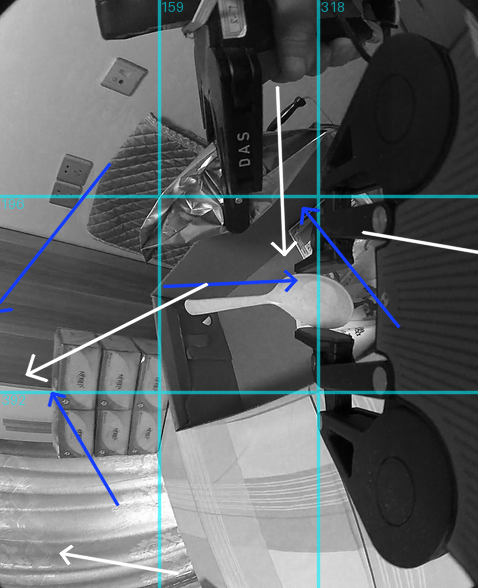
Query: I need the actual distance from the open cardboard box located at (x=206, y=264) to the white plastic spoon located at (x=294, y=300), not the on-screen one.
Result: around 246 millimetres
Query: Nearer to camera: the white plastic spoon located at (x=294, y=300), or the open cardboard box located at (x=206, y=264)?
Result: the white plastic spoon
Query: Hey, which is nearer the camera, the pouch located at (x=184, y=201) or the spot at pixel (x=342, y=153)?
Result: the spot at pixel (x=342, y=153)
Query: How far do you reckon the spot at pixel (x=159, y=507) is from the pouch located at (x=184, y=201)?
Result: around 1573 millimetres
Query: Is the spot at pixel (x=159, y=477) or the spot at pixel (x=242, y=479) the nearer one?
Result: the spot at pixel (x=242, y=479)
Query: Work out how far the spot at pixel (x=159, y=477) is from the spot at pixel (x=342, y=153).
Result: around 1620 millimetres
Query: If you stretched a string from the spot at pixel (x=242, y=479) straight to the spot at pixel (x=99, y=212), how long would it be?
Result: around 760 millimetres
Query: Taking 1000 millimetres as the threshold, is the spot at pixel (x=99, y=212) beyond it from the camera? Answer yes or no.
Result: no
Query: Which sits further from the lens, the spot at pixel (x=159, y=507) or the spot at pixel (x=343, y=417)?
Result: the spot at pixel (x=159, y=507)
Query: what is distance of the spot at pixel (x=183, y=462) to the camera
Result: around 501 millimetres
